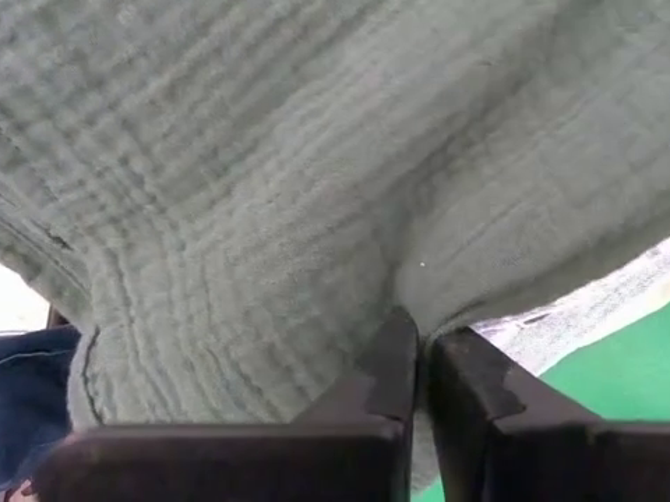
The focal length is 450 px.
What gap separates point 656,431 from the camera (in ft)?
0.104

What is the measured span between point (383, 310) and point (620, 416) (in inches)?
6.96

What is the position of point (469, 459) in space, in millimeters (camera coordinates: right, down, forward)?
(20, 31, 64)

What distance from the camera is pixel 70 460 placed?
37 millimetres

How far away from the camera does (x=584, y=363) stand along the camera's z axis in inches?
8.49

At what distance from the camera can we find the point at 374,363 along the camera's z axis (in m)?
0.072

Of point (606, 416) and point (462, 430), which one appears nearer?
point (462, 430)

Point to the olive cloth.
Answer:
(406,285)

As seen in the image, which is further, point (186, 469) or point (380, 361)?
point (380, 361)

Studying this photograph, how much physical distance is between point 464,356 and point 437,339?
10mm

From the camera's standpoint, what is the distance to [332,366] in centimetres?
11.5

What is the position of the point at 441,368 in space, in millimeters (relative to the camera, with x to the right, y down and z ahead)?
(19, 21, 78)

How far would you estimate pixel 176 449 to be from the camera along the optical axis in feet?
0.117

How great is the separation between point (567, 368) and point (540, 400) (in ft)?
0.610

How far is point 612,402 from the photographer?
8.39 inches

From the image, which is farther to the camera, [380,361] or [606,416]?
[606,416]

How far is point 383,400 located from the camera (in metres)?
0.061
